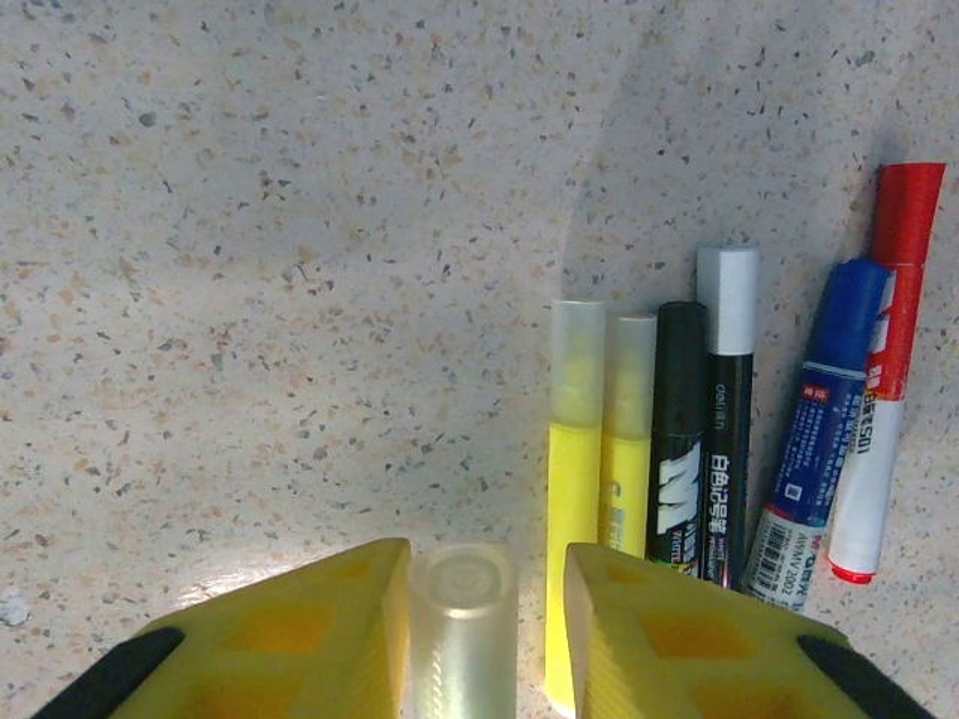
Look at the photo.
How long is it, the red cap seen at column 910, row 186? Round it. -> Around 3 cm.
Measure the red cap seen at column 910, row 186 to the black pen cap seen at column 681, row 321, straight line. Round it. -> Around 9 cm.
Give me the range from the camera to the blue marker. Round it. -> Around 19 cm.
